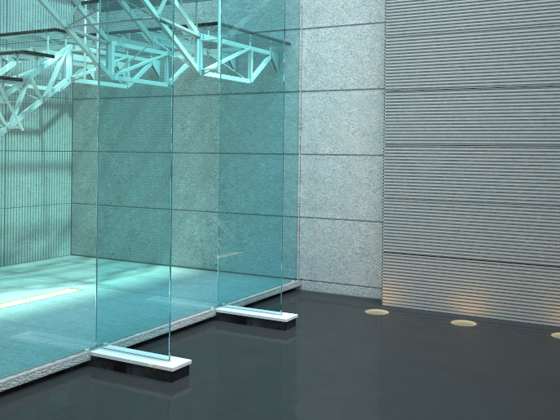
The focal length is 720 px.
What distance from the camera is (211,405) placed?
257cm

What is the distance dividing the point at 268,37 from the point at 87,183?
127cm

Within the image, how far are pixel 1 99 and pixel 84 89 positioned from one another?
0.43 m

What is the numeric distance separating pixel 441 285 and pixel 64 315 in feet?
7.01

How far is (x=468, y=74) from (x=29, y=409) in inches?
109

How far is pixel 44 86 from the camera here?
8.85 feet

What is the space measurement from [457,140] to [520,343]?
1.14 meters

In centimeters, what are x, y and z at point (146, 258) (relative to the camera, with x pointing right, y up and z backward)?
(-53, -19, -289)

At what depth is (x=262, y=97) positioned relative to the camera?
367 centimetres

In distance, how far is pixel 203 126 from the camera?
12.0 ft

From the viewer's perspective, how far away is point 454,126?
4001 millimetres

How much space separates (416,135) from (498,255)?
0.78 meters

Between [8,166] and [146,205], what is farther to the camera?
[146,205]

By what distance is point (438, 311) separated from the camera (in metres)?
4.12

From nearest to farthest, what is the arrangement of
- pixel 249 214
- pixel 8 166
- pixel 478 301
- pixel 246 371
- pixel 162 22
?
pixel 8 166
pixel 162 22
pixel 246 371
pixel 249 214
pixel 478 301

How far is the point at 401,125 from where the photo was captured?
4.13m

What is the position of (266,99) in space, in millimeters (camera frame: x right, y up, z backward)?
(-67, 562, -3658)

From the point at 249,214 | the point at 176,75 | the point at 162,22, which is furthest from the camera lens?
the point at 249,214

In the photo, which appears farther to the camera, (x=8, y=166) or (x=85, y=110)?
(x=85, y=110)

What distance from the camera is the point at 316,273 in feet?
15.3

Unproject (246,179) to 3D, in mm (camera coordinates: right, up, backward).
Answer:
(-174, 157, -3745)

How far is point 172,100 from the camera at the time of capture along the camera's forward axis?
2.79 metres

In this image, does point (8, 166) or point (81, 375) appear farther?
point (81, 375)
